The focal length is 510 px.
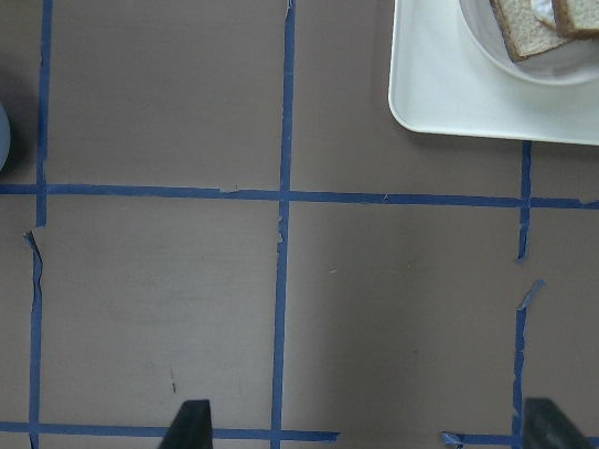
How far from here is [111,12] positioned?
0.514 meters

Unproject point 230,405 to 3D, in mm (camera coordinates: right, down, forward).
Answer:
(-68, 179, 507)

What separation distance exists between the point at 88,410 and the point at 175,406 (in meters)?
0.086

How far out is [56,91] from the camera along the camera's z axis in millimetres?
515

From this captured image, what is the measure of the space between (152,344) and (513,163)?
39.9 centimetres

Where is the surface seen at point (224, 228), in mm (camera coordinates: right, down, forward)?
(-74, 4, 509)

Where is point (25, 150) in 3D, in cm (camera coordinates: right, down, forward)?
(-26.9, -7.3, 51.6)

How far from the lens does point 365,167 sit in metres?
0.504

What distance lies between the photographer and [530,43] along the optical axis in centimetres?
48.2

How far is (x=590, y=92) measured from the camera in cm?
49.9

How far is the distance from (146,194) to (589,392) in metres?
0.478

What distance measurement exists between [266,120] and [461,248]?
0.755 feet

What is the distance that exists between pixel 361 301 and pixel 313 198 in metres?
0.113

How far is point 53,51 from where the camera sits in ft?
1.693

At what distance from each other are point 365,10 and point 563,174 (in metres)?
0.254

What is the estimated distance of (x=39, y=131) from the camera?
1.692 feet

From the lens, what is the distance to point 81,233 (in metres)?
0.513

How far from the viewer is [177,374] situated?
50.9cm
